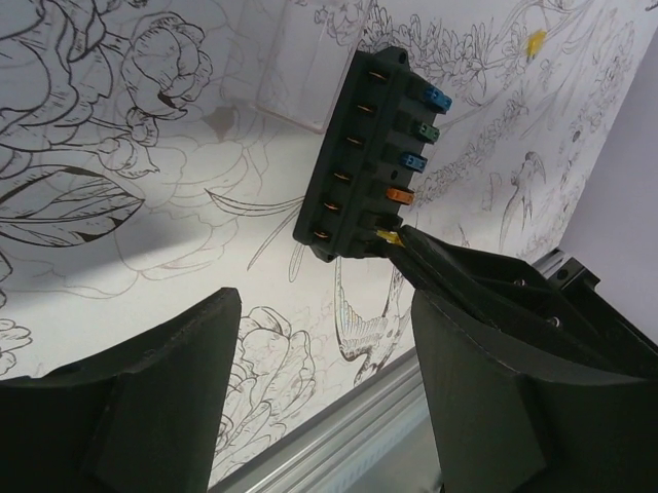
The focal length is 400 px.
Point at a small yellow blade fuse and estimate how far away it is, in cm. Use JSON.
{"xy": [536, 41], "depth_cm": 30.3}
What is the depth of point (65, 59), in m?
0.110
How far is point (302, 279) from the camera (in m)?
0.226
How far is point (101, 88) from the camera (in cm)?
11.9
